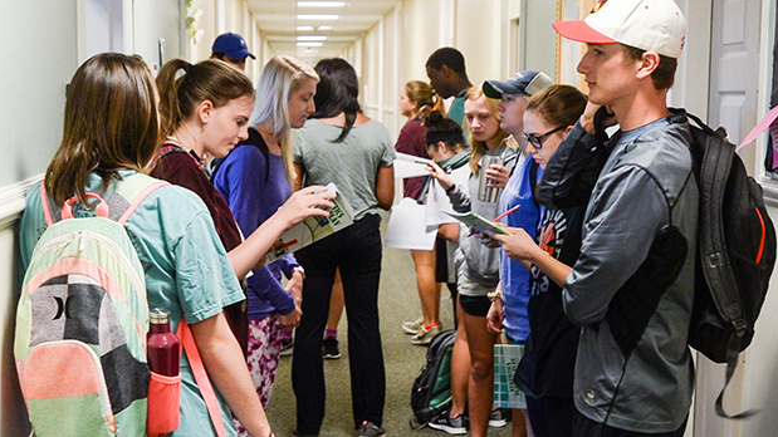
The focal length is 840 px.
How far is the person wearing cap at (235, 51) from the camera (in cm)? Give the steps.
Endpoints: (213, 41), (255, 58)
Actual size ≈ 20.6 cm
Apparent size = √((255 - 213)² + (58 - 41)²) = 45 px
Distance = focal length · actual size / apparent size = 840 · 20.6 / 45 = 384.5 cm
